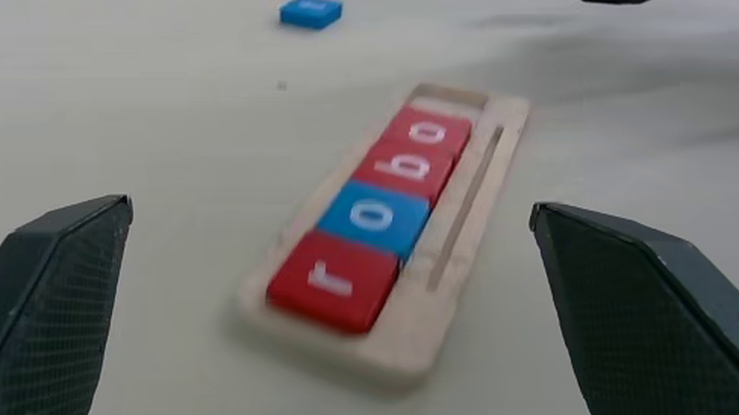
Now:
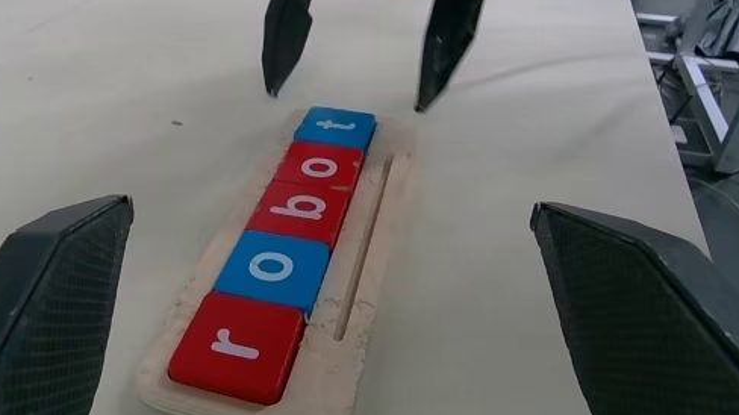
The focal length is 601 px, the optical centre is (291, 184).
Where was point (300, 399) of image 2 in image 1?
[388, 335]
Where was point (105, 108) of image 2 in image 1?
[198, 68]
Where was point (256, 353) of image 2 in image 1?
[350, 289]
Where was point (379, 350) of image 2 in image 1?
[464, 301]
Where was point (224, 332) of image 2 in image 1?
[321, 266]
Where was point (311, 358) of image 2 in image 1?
[399, 300]
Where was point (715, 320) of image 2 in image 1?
on the gripper
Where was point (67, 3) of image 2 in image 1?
out of view
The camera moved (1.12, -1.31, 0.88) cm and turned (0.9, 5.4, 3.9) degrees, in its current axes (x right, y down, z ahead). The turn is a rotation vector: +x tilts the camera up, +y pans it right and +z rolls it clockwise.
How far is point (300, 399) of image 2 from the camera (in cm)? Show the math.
In image 1: (388, 335)
Lens distortion: small
Corrected for the turn = (388, 335) rotated by (-0.9, -5.4, -3.9) degrees = (341, 338)
Shift in y = 338 - 399 = -61 px
Pixels from centre = 338 - 184 = 154 px
Depth = (focal length × move down - pixels from centre × move ahead) / shift = (601 × (-1.31) - 154 × 0.88) / (-61) = (-787.31 - 135.52) / (-61) = -922.83 / (-61) = 15.1 cm
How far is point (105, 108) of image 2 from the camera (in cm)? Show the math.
In image 1: (198, 68)
Lens distortion: small
Corrected for the turn = (198, 68) rotated by (-0.9, -5.4, -3.9) degrees = (132, 84)
Shift in x = 132 - 105 = 27 px
Pixels from centre = 132 - 291 = -159 px
Depth = (focal length × move right - pixels from centre × move ahead) / shift = (601 × 1.12 - (-159) × 0.88) / 27 = (673.12 - (-139.92)) / 27 = 813.04 / 27 = 30.1 cm
